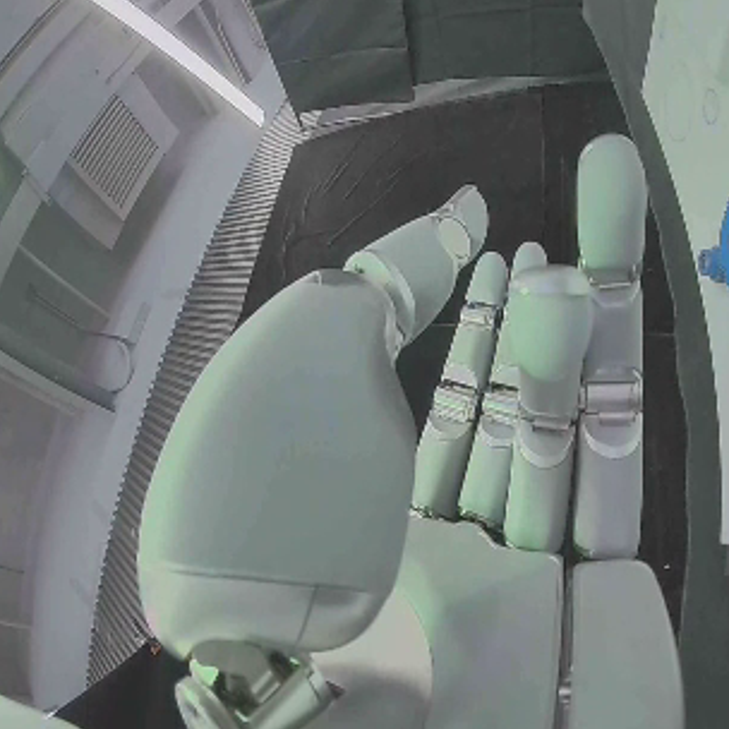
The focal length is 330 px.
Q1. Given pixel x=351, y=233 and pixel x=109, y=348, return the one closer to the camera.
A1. Pixel x=351, y=233

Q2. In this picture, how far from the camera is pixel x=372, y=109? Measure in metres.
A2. Around 1.22 m

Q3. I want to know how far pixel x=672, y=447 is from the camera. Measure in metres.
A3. Around 0.50 m

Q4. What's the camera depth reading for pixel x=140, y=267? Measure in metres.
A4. Around 1.65 m

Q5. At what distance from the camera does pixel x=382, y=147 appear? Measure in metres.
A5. Around 1.10 m

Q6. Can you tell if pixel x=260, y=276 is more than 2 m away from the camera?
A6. No

